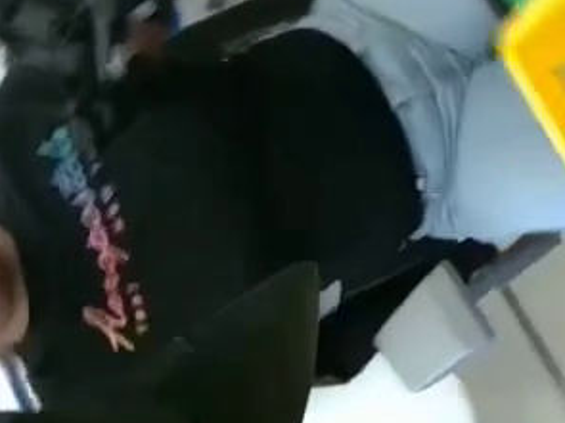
Prompt: Find the depth of the spot at pixel (173, 219).
A) 13 in B) 34 in C) 21 in
Response: C) 21 in

Prompt: Find the depth of the spot at pixel (560, 416).
A) 98 in B) 55 in C) 176 in D) 316 in
Response: B) 55 in

Prompt: Find the depth of the spot at pixel (341, 10).
A) 39 in B) 25 in C) 61 in
Response: B) 25 in

Prompt: Find the depth of the spot at pixel (554, 372).
A) 53 in B) 28 in
Response: A) 53 in

Prompt: Find the depth of the spot at pixel (366, 228).
A) 40 in B) 24 in
Response: B) 24 in

Prompt: Find the depth of the spot at pixel (37, 309).
A) 5 in B) 2 in C) 10 in D) 22 in
Response: D) 22 in

Prompt: Checking: how far is the spot at pixel (548, 410) from my camera right now?
A) 243 in B) 116 in C) 56 in D) 27 in
Response: C) 56 in

Prompt: Compute the norm of the vector from the spot at pixel (560, 416) to the spot at pixel (341, 10).
A) 80 in B) 27 in C) 47 in
Response: C) 47 in

